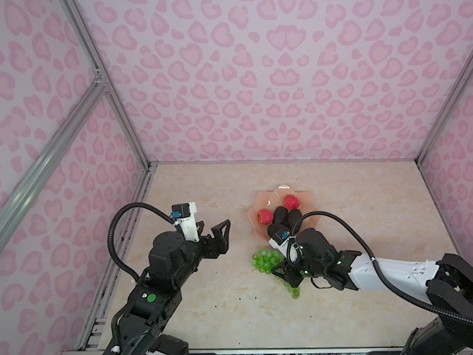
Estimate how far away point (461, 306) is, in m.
0.44
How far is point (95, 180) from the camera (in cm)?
94.5
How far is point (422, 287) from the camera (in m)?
0.48
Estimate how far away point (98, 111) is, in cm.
95.2
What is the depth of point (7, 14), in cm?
62.8
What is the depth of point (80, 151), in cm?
86.9
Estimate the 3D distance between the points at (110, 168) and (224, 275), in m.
0.56
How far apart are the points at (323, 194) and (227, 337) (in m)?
0.60
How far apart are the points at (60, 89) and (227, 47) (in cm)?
48.6
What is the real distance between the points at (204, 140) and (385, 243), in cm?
79.0
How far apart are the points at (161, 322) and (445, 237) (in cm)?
95.4
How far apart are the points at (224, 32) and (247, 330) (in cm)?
88.0
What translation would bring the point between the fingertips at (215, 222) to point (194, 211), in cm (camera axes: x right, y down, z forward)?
-3.2, -3.7, -9.3
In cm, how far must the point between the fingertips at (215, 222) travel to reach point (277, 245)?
17.7
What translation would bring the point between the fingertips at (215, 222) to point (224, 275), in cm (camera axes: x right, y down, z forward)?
-0.3, 19.0, 16.6
